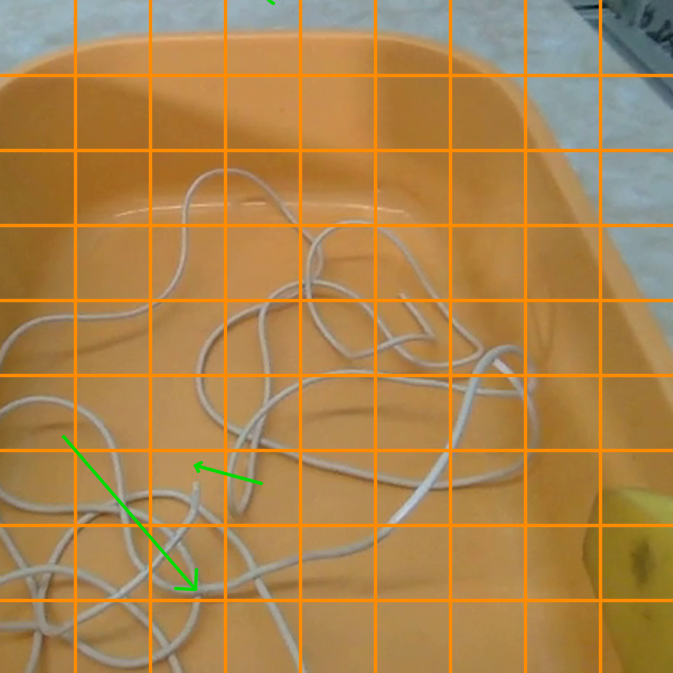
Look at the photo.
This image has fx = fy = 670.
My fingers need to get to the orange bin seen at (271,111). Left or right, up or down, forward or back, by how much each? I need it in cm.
0.6 right; 2.1 up; 16.7 forward
